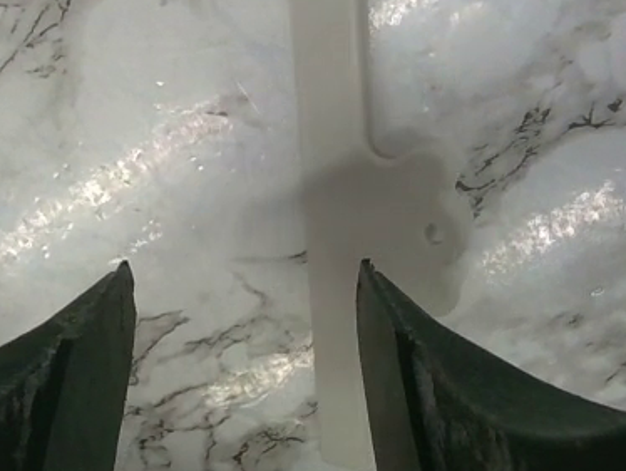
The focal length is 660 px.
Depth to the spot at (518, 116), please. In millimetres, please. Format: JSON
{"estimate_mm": 183}
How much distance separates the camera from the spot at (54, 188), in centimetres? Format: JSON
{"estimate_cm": 20.2}
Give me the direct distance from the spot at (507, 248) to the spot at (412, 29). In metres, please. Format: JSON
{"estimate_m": 0.067}
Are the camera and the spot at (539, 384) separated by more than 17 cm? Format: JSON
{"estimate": false}
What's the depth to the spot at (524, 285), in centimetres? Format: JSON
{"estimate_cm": 19.3}
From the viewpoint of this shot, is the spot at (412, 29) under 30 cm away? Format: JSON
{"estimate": true}
